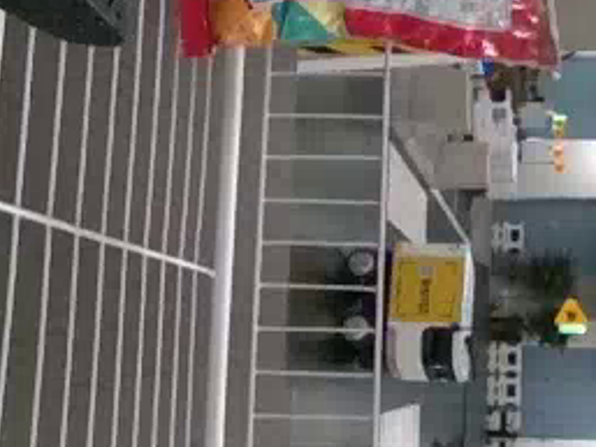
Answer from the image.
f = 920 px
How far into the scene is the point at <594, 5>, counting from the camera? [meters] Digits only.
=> 2.003
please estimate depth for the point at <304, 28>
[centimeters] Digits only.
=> 52.6
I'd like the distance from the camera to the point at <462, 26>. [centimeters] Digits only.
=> 52.9
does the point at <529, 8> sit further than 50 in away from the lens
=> No.
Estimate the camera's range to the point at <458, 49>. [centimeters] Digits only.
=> 53.7
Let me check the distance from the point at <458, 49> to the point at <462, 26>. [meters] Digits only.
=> 0.015
